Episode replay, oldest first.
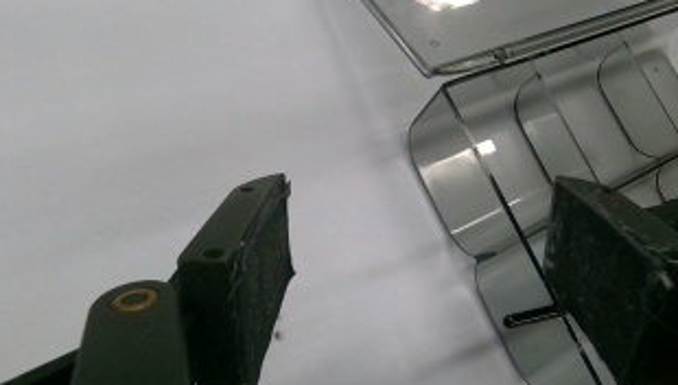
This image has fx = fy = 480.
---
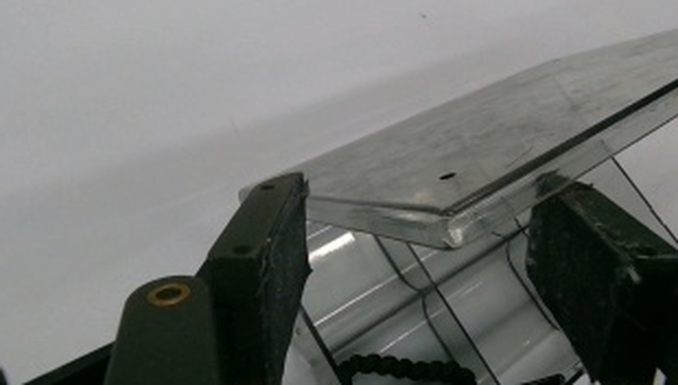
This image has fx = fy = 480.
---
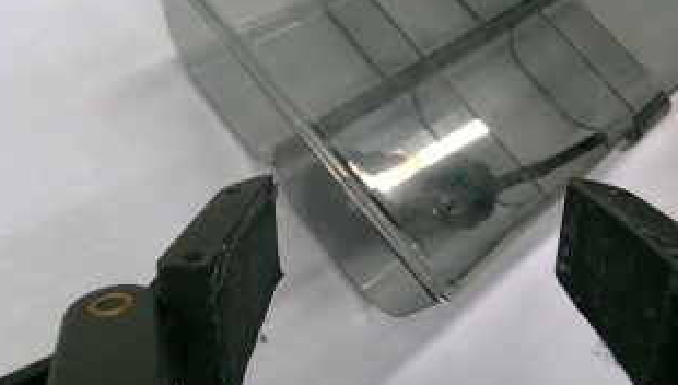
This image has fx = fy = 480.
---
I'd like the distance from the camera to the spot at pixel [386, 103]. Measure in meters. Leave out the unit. 0.176
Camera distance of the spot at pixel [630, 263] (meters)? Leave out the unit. 0.074
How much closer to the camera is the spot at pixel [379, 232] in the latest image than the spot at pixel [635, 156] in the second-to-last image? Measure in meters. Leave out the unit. 0.195
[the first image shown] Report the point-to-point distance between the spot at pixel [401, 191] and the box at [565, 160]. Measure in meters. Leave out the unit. 0.086
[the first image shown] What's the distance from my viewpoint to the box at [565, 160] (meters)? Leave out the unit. 0.217
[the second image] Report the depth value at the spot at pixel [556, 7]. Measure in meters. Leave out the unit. 0.352
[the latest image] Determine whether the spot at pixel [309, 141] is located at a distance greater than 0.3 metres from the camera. nope
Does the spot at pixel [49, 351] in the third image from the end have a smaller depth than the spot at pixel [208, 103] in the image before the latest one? yep
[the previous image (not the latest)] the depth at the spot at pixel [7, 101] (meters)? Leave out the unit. 0.226
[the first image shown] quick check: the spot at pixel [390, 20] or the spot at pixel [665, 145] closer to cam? spot at pixel [390, 20]
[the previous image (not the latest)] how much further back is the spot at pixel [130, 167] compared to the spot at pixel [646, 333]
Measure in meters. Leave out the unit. 0.159
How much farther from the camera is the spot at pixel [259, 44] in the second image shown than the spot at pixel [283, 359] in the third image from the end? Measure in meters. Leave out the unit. 0.108
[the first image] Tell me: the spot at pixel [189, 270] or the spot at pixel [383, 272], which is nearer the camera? spot at pixel [189, 270]
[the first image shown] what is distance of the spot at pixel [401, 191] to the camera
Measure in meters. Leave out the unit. 0.194
